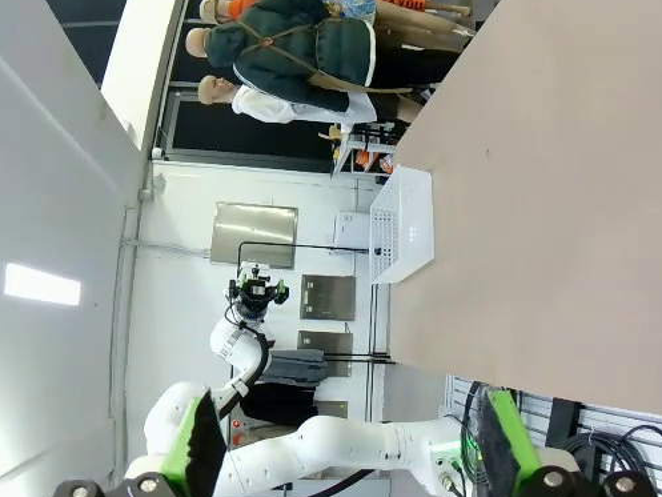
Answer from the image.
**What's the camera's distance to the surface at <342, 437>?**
0.93 meters

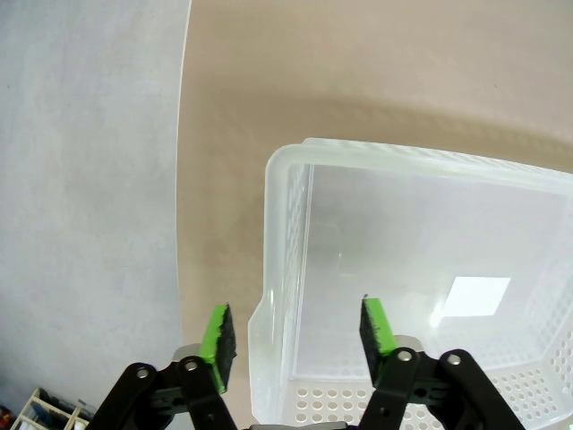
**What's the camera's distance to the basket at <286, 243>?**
0.12 meters

